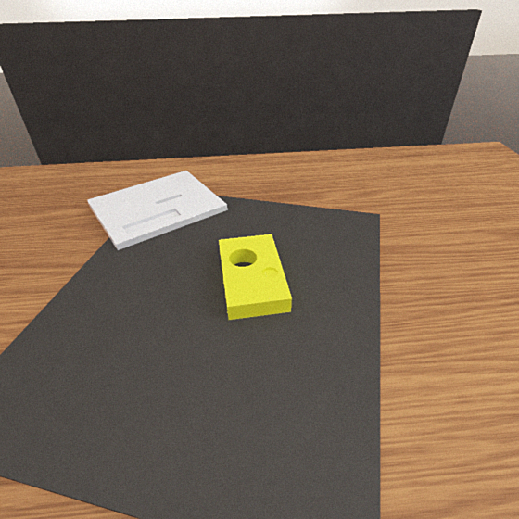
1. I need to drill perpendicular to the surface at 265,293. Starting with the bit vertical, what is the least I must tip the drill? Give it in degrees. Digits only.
0
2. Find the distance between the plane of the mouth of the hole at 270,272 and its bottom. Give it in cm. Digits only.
0.3
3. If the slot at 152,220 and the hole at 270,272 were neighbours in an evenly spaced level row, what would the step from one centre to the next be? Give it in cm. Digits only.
18.1
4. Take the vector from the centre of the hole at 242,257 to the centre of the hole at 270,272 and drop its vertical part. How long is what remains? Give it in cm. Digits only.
3.6
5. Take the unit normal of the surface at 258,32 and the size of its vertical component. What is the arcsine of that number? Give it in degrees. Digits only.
0
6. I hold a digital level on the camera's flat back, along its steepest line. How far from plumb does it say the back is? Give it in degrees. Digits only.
40
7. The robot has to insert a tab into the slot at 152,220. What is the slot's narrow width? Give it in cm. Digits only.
2.0
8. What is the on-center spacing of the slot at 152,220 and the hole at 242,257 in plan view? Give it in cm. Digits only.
14.5
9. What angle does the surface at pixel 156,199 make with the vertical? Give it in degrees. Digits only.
87
